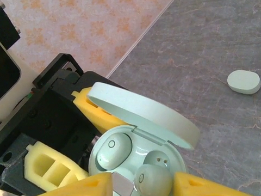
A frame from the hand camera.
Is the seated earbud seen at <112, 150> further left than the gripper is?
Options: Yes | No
Yes
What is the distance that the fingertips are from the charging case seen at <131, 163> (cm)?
1.8 cm.
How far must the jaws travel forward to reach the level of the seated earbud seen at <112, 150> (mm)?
21 mm.
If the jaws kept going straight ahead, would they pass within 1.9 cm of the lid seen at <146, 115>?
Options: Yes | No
No
